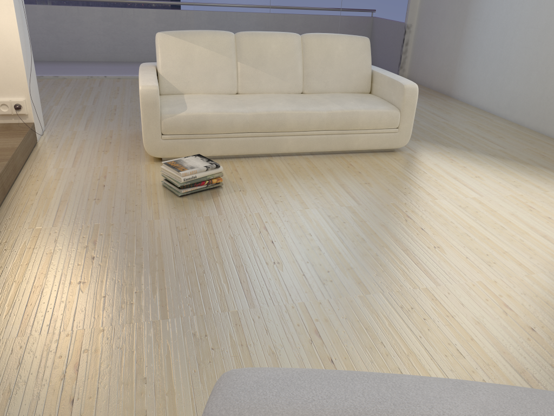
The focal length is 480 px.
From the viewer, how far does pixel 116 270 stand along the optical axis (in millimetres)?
2247

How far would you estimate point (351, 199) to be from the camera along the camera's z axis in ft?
10.2

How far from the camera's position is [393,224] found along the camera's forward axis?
282cm

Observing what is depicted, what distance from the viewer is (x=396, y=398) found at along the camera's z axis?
1.78 feet

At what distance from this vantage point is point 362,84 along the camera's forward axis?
4.28m

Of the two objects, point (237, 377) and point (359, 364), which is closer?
point (237, 377)

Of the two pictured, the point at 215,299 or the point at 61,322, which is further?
the point at 215,299

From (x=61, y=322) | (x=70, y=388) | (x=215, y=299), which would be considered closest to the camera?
(x=70, y=388)

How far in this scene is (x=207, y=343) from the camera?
183 centimetres

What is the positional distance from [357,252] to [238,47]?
2.27 m

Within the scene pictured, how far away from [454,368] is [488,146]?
305 cm

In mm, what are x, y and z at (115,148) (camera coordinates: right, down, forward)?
(-1269, -465, 3769)

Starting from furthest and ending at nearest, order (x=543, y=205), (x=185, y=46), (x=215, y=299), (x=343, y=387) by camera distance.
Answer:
(x=185, y=46) > (x=543, y=205) > (x=215, y=299) > (x=343, y=387)

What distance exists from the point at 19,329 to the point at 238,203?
1440 mm

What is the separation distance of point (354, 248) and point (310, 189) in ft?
2.58

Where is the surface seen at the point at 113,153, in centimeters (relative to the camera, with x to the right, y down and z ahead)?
(-125, -42, 367)

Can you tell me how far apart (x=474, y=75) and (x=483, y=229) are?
353cm

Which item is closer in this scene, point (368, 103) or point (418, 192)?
point (418, 192)

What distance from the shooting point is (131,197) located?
298 cm

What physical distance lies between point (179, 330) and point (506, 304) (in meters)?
1.44

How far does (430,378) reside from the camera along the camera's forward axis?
0.61 m

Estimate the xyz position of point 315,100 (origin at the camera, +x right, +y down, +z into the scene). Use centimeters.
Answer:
(31, -88, 395)

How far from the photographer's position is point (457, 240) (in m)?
2.68
